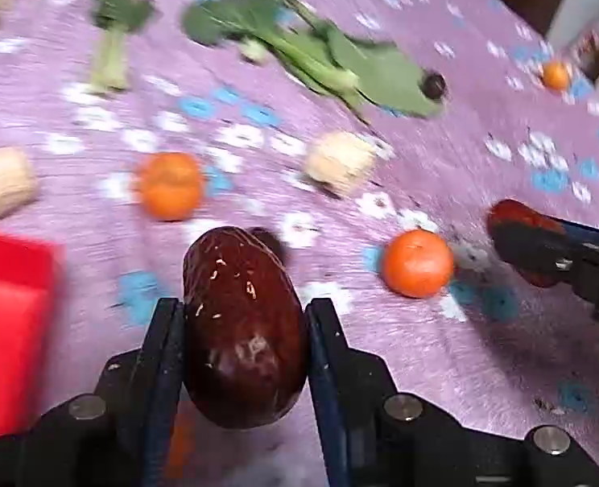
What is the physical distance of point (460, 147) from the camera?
34.2 centimetres

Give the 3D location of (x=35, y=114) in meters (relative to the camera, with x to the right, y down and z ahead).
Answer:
(-0.154, -0.073, 0.252)

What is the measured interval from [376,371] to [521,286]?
0.205m

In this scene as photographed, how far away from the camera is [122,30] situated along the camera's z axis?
1.052 ft

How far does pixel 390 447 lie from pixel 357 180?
20.1 centimetres

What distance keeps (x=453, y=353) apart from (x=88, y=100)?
0.249 meters

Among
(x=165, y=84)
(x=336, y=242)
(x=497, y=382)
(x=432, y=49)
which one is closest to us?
(x=497, y=382)

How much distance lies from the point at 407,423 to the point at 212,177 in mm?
199

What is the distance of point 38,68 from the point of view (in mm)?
279

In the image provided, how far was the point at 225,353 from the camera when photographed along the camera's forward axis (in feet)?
0.341

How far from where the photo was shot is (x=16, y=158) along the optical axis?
197mm

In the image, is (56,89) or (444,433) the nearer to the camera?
(444,433)

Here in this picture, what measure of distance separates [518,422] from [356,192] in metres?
0.151

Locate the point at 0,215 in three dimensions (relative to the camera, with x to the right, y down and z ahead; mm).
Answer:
(-138, -10, 200)

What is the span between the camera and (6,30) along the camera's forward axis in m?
0.300

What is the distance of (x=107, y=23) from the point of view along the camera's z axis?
0.325m

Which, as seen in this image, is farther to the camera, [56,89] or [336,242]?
[56,89]

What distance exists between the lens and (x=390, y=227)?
0.266 m

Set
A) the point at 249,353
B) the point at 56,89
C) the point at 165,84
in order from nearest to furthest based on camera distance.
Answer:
1. the point at 249,353
2. the point at 56,89
3. the point at 165,84

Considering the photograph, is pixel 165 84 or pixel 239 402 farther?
pixel 165 84

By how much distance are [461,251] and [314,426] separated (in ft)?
0.452

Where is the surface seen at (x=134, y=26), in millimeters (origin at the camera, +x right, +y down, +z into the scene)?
(-124, -164, 334)

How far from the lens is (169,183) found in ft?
0.706
